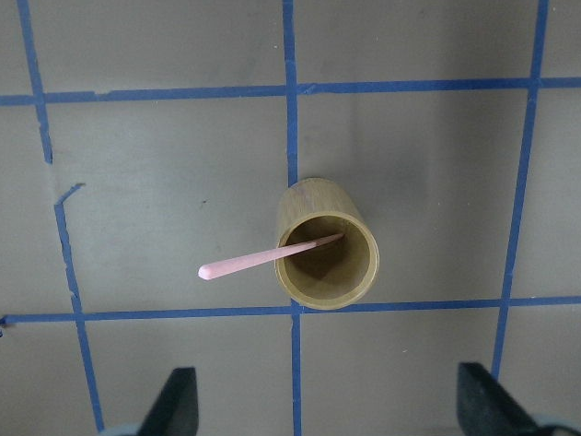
The chopstick at pixel x=262, y=258 appears at a camera distance of 11.3 in.
Between the spot at x=269, y=48 and the spot at x=431, y=282, the one lying at greater depth is the spot at x=431, y=282.
In this photo, of the spot at x=112, y=17 and the spot at x=268, y=384, the more distant one is the spot at x=268, y=384.
